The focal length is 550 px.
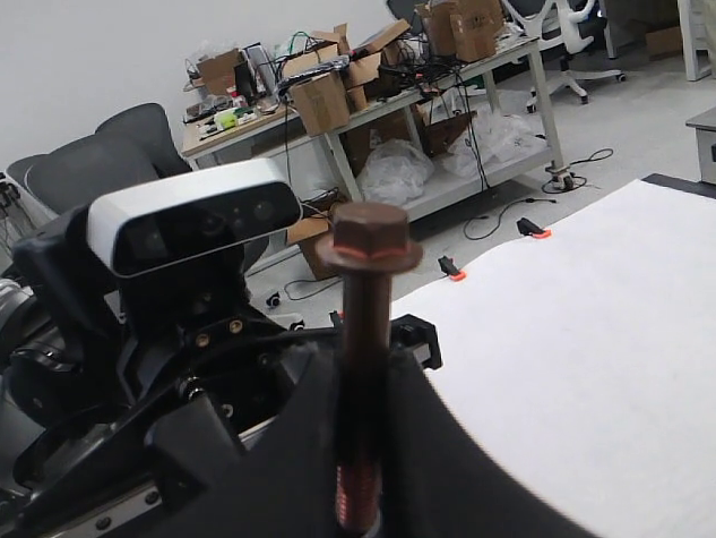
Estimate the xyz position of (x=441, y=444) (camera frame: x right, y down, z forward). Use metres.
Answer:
(0.012, 0.025, 0.079)

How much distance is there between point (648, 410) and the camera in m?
0.431

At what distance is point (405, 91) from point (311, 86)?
17.14 inches

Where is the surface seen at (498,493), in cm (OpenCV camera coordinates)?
(1.7, 2.7, 6.8)

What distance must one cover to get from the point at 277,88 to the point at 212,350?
2.032m

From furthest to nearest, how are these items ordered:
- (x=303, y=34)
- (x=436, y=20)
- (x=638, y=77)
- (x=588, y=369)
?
(x=638, y=77)
(x=303, y=34)
(x=436, y=20)
(x=588, y=369)

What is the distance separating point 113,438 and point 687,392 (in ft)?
1.367

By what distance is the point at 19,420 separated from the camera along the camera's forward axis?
35.8 centimetres

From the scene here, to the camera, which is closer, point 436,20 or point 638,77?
point 436,20

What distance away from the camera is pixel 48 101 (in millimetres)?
3223

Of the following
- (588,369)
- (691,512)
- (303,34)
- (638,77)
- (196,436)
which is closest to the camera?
(196,436)

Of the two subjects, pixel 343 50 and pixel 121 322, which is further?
pixel 343 50

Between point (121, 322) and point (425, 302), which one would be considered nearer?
point (121, 322)

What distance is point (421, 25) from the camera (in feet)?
8.310

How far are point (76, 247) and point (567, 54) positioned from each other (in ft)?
13.205

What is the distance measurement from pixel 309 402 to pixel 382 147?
8.610 ft

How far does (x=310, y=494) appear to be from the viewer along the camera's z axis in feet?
0.228

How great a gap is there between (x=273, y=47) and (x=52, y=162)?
1.666 meters

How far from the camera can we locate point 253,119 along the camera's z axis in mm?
2700

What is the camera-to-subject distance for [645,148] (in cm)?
255.7

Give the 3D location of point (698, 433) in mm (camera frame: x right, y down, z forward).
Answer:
(242, 116, 398)

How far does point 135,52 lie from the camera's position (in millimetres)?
3240

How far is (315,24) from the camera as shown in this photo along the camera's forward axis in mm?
3420
